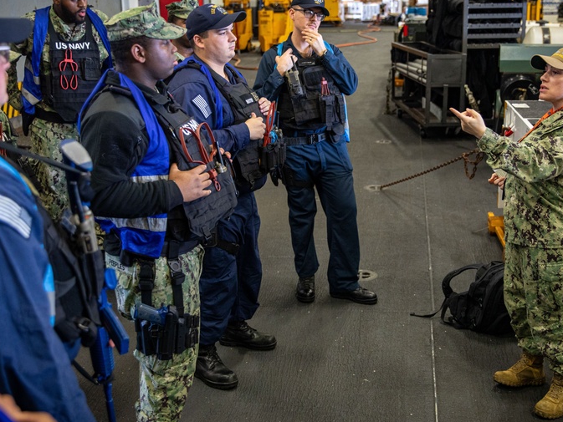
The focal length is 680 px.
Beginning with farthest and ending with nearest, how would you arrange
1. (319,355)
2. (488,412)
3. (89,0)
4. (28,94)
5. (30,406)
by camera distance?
(89,0) > (28,94) > (319,355) > (488,412) > (30,406)

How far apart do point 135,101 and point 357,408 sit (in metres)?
1.93

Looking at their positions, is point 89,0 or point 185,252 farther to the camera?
point 89,0

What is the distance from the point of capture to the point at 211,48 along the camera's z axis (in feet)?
11.4

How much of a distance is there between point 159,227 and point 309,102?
6.46ft

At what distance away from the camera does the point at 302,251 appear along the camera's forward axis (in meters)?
4.66

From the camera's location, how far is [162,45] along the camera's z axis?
2579mm

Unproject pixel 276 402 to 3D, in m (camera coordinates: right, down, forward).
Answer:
(-0.02, 1.00, 3.53)

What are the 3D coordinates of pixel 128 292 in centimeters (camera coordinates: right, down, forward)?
(-60, 32, 272)

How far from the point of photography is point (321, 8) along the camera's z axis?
4.30 m

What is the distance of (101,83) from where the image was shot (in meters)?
2.59

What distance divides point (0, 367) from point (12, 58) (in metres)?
3.57

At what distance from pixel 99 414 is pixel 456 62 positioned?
7.29 meters

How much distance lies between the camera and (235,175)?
12.2 ft

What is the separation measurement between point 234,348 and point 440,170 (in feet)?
15.7

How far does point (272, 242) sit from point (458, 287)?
5.78 feet

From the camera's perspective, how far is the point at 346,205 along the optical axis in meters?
4.51

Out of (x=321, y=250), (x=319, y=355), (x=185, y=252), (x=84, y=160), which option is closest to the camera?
(x=84, y=160)

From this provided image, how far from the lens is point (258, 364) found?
12.9 feet

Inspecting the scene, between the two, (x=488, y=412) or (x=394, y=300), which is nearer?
(x=488, y=412)

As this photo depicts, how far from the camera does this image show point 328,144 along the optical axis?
174 inches

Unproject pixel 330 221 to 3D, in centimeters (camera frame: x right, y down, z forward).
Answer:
(34, 7, 458)
